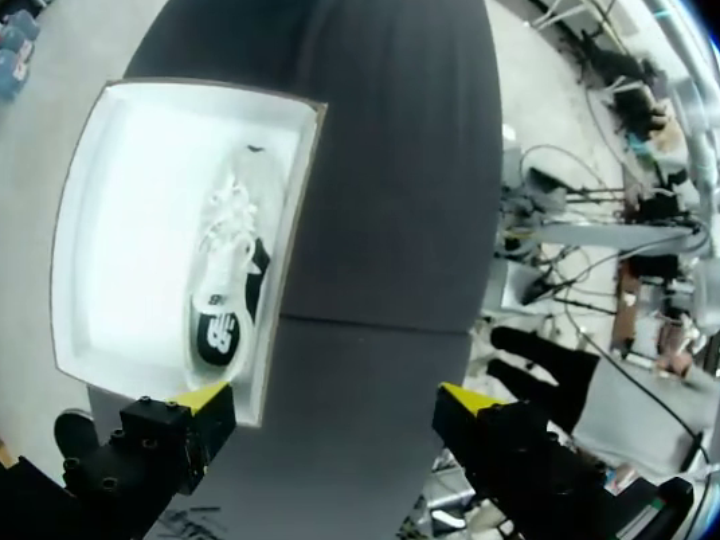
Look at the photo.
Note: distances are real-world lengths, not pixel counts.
How far is the spot at x=250, y=126 located from the spot at x=312, y=421?

45.5 cm

For the spot at x=543, y=237 and the spot at x=276, y=55, whose distance to the camera is larger?

The spot at x=543, y=237

How far are the spot at x=276, y=55 and the spot at x=190, y=239 from each other?

31.2 cm

Please verify whether the lens is less than 70 cm from the spot at x=190, y=239.

Yes

Compare the spot at x=312, y=421 with the spot at x=246, y=366: which one is closer to the camera?

The spot at x=246, y=366

Quick one: depth of the spot at x=175, y=277?

32.0 cm

How far is the spot at x=250, y=126 from me, looking through this camera?

33.7 cm

